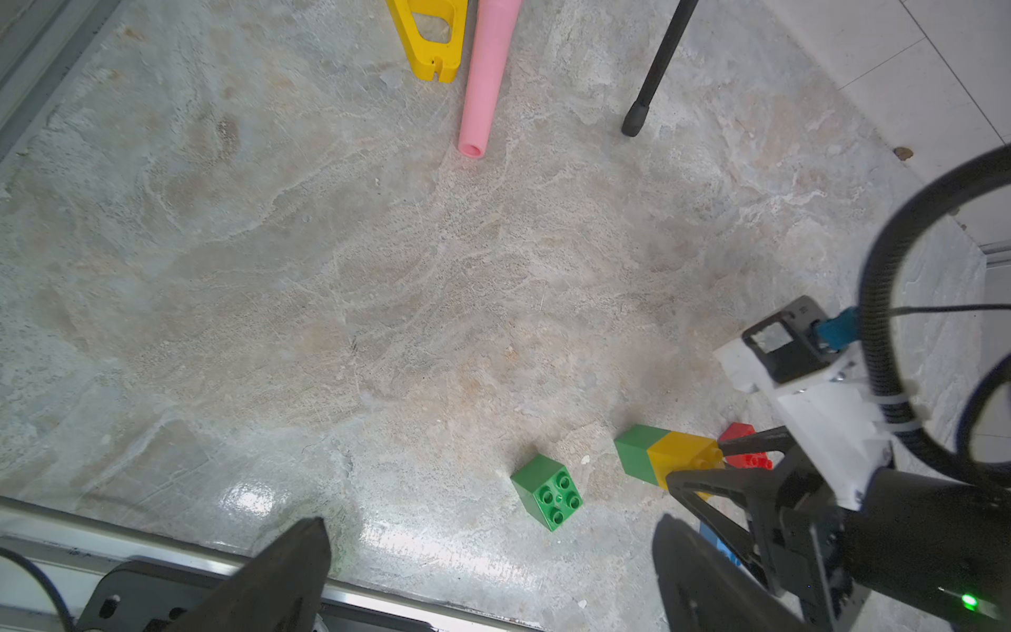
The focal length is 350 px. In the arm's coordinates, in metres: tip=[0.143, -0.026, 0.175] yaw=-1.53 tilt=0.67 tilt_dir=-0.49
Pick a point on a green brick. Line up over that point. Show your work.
Green brick: at (545, 488)
Going straight down, the gripper lands at: (403, 431)
Error right in the picture: about 0.092 m
Error up in the picture: about -0.037 m
Picture right, in the arm's axes = (cos(yaw), sin(yaw)) = (cos(-1.53), sin(-1.53)) = (0.041, -0.999)
Picture up, in the arm's axes = (-sin(yaw), cos(yaw)) = (0.999, 0.041)
Move = error right * picture right + error up * picture up = 0.092 * (0.041, -0.999) + (-0.037) * (0.999, 0.041) = (-0.033, -0.093) m
New position = tip + move = (0.143, -0.026) + (-0.033, -0.093) = (0.110, -0.119) m
Length of the move = sqrt((-0.033)^2 + (-0.093)^2) = 0.099 m
Lined up already (within 0.02 m)? 0.099 >= 0.02, so no
